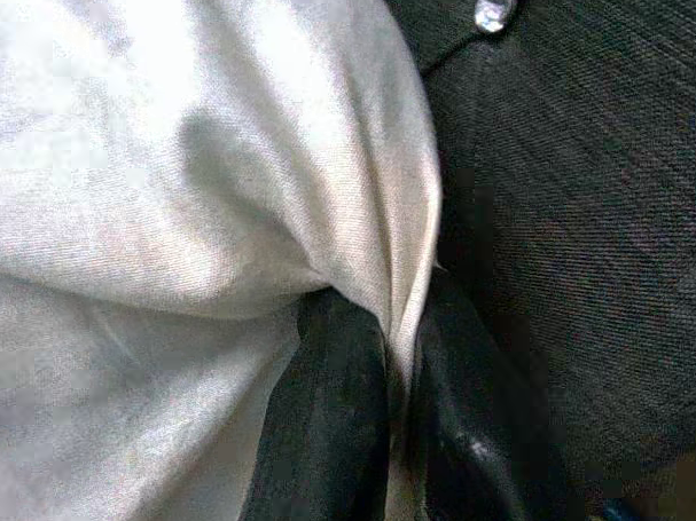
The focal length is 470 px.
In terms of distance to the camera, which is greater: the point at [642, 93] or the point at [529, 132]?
the point at [529, 132]
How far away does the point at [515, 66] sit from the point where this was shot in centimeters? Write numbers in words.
twelve centimetres
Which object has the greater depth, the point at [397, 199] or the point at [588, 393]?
the point at [588, 393]
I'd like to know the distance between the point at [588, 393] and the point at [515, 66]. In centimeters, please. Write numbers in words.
nine centimetres
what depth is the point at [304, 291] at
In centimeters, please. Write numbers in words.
eight centimetres
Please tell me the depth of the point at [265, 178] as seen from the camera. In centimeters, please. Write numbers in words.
seven centimetres
